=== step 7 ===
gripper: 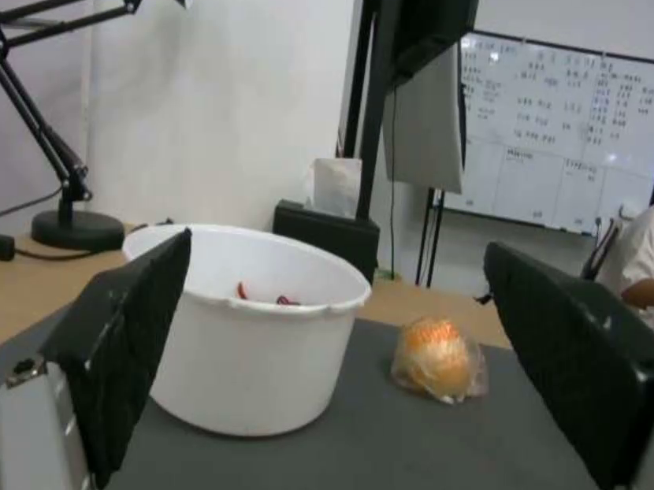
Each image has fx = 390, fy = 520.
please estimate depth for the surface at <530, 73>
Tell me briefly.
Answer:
The surface at <530, 73> sits about 276 centimeters away.
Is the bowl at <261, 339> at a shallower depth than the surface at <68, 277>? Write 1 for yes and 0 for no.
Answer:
1
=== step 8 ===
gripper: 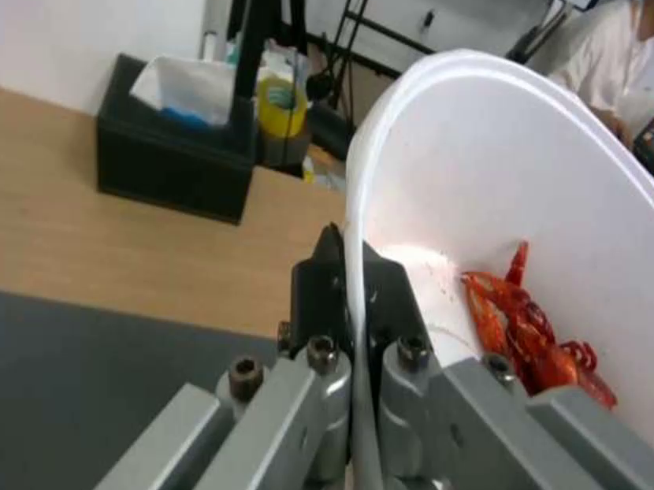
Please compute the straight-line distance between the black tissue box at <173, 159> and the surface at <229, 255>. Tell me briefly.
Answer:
About 12 centimeters apart.
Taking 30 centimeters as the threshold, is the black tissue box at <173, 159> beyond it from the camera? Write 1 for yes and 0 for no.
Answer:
1
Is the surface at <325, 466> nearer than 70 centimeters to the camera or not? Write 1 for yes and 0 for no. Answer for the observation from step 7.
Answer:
1
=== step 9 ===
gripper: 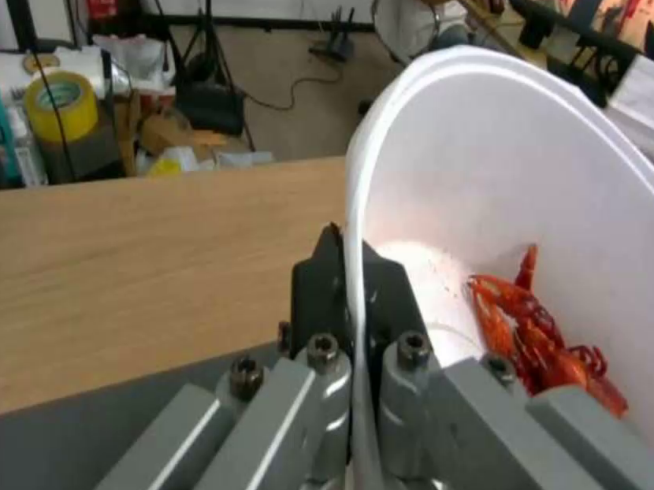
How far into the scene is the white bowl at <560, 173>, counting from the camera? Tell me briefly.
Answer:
21 centimeters, roughly.
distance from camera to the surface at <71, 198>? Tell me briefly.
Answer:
The surface at <71, 198> sits about 52 centimeters away.
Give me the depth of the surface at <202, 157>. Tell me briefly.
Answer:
It's 166 centimeters away.
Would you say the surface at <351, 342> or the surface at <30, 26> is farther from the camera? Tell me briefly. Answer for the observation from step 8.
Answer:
The surface at <30, 26>, it's more distant.
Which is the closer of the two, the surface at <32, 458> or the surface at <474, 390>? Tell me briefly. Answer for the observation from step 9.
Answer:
The surface at <474, 390>, it seems.
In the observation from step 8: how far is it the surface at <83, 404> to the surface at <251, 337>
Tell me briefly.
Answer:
My estimate is 19 centimeters.
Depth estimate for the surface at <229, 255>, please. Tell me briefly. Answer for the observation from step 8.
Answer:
Roughly 54 centimeters from the viewpoint.
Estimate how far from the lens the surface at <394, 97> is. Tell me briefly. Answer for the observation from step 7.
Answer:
Close to 196 centimeters.
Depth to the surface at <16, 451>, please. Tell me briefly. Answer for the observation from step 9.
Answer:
Maybe 34 centimeters.
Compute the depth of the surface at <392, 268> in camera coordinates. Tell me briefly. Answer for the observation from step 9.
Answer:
I'd estimate 13 centimeters.
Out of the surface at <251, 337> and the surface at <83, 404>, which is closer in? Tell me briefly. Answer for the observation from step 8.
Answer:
The surface at <83, 404>, I think.
